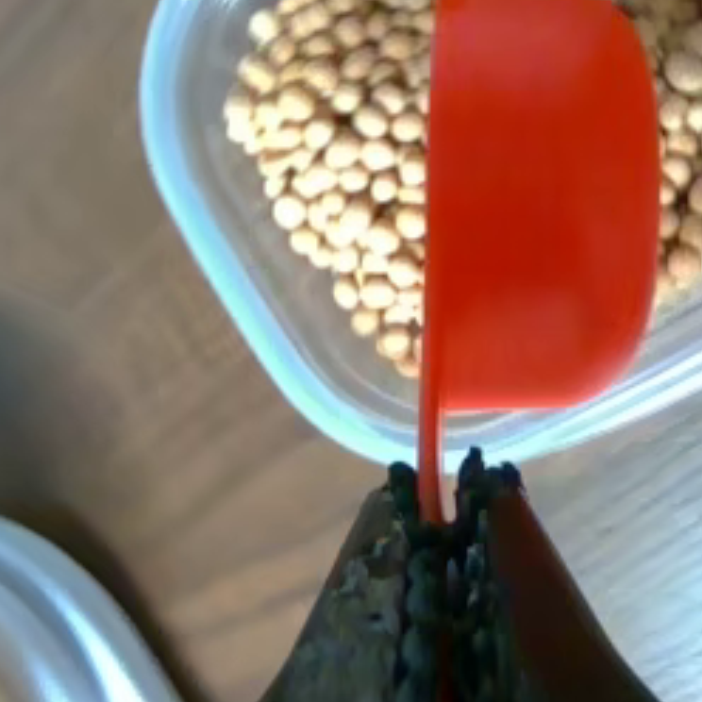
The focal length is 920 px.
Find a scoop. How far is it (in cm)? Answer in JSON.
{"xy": [539, 185], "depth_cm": 9.6}
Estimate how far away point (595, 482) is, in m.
0.23
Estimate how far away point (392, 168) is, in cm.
18.5
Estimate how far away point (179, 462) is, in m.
0.28
